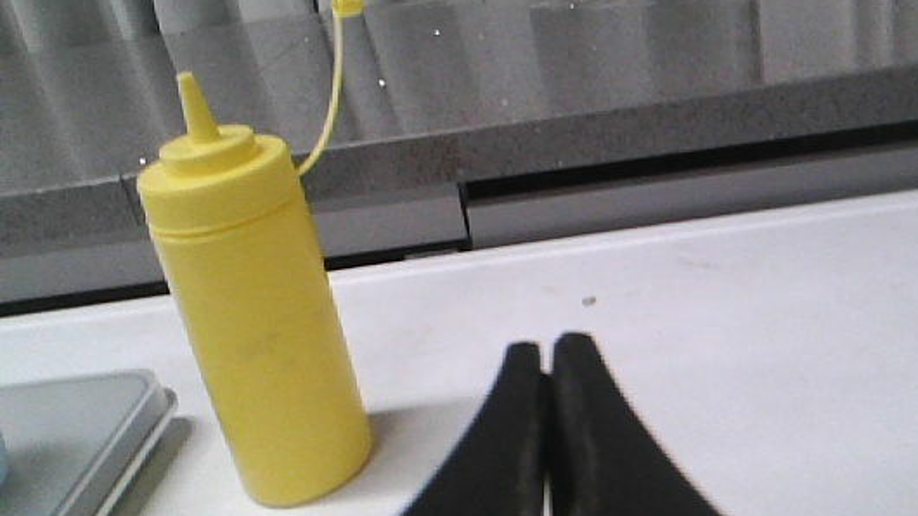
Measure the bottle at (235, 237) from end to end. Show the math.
Actual size ≈ 19.7 cm
Opposite edges: (181, 75), (321, 496)
Apparent size = √((321 - 181)² + (496 - 75)²) = 444 px
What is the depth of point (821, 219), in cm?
58.0
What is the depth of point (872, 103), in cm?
56.5
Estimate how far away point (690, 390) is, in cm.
43.3
